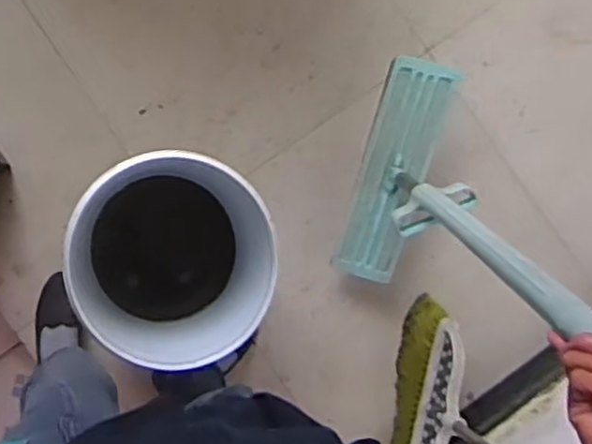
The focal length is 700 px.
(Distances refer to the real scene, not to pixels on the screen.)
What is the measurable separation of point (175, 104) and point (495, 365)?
74.8 centimetres

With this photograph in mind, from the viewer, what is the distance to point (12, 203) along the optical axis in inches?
48.34

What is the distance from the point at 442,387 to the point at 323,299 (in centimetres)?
24.4

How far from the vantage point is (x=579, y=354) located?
0.57 m

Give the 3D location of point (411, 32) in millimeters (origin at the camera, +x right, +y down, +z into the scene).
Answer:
(209, -364, 1377)

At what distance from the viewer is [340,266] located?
1.28m

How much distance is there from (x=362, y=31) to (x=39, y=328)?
80.7cm

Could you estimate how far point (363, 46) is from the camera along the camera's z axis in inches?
52.21

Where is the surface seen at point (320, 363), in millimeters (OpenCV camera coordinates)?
(33, 254, 1332)

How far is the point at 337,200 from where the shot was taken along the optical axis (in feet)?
4.43

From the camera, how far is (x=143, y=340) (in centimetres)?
102.0

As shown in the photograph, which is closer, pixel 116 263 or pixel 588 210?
pixel 116 263

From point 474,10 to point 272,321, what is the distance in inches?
27.88

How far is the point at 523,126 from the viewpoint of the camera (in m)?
1.42

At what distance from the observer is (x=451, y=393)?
4.041 ft

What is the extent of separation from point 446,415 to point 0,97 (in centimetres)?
92.9

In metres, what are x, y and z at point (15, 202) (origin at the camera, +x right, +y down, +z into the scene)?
(-0.525, -0.033, 1.228)

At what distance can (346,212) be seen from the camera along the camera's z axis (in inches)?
53.06

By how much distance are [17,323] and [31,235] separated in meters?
0.16
